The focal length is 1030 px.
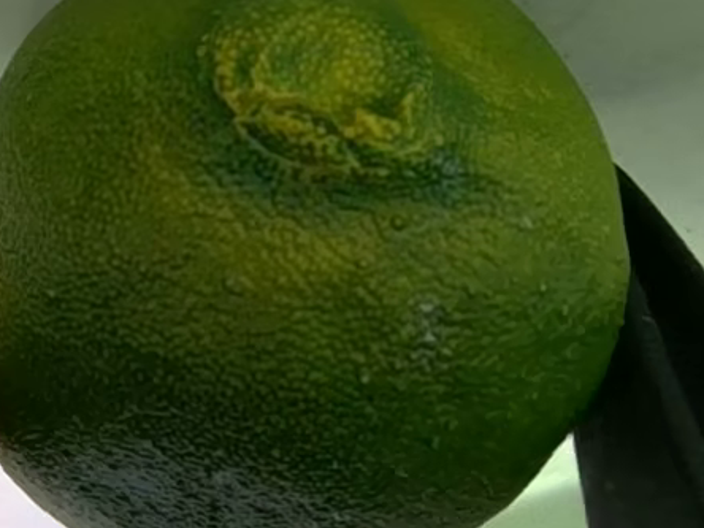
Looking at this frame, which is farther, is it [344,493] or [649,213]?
[649,213]

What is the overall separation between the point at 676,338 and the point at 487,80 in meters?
0.032

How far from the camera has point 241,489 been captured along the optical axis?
85mm

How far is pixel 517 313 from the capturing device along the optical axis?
0.286 feet

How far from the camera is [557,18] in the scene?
122 mm

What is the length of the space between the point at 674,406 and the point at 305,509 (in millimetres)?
32

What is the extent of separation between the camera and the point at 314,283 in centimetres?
8.1

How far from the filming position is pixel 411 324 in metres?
0.083

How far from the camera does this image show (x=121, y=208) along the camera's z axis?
8.2cm

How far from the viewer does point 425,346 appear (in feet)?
0.273

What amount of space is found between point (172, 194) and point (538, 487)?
8.90 inches

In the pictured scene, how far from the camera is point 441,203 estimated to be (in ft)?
0.273

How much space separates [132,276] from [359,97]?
2.3cm

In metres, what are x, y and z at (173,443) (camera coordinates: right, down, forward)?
(-0.015, 0.015, 0.084)

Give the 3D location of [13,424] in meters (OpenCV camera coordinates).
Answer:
(-0.031, 0.015, 0.091)

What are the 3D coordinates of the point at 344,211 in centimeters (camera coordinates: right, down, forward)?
(-0.1, -0.4, 8.1)

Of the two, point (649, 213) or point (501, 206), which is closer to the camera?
point (501, 206)

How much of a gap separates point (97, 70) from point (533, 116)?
37mm

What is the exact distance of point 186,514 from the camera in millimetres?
88

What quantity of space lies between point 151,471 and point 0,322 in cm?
1.9
